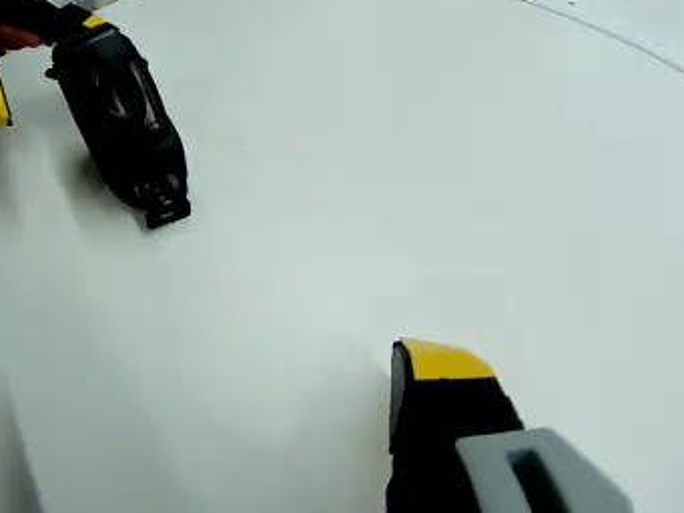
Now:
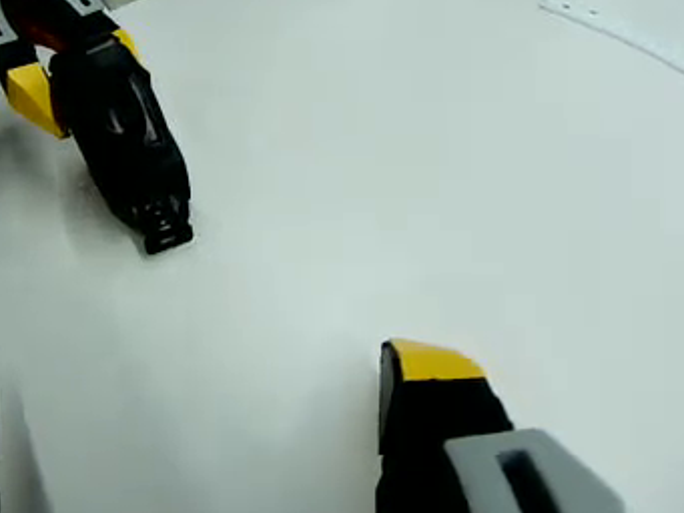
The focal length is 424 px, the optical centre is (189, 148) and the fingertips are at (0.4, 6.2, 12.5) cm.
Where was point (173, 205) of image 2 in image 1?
[172, 182]
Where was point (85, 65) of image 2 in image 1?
[87, 52]
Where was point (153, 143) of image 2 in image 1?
[152, 124]
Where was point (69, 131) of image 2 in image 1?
[70, 116]
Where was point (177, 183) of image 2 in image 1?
[175, 163]
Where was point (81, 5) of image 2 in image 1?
[57, 1]
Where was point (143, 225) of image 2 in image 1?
[143, 201]
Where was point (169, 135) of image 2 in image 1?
[166, 118]
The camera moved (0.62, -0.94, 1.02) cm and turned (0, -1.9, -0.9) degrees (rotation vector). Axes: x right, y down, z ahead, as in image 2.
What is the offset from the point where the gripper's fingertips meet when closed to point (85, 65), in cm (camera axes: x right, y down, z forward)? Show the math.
Same point in image 1: (87, 52)
Lens distortion: small
Corrected for the turn = (87, 52) rotated by (0, 1.9, 0.9) degrees = (103, 51)
Parallax in x = 103 - 85 = 18 px
Pixels from centre = 103 - 189 = -86 px
Depth = (focal length * move right - pixels from centre * move ahead) / parallax = (424 * 0.62 - (-86) * 1.02) / 18 = (262.88 - (-87.72)) / 18 = 350.6 / 18 = 19.5 cm
Right of the camera ~ -5.0 cm
Down from the camera ~ -4.0 cm
Offset = (right, down, depth) - fingertips = (-5.0, -4.0, 19.5) - (0.4, 6.2, 12.5) = (-5.4, -10.2, 7.0) cm
Between the fingers? no
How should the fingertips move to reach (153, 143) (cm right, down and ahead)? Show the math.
Same point in image 1: (152, 124)
Lens distortion: small
Corrected for the turn = (152, 124) rotated by (0, 1.9, 0.9) degrees = (167, 124)
Parallax in y = 124 - 143 = -19 px
Pixels from centre = 124 - 148 = -24 px
Depth = (focal length * move down - pixels from centre * move ahead) / parallax = (424 * (-0.94) - (-24) * 1.02) / (-19) = (-398.56 - (-24.48)) / (-19) = -374.08 / (-19) = 19.7 cm
Right of the camera = (x - centre x) * depth / focal length = (153 - 189) * 19.7 / 424 = -1.7 cm
Down from the camera = (y - centre y) * depth / focal length = (143 - 148) * 19.7 / 424 = -0.2 cm
Offset = (right, down, depth) - fingertips = (-1.7, -0.2, 19.7) - (0.4, 6.2, 12.5) = (-2.1, -6.4, 7.2) cm
Between the fingers? no
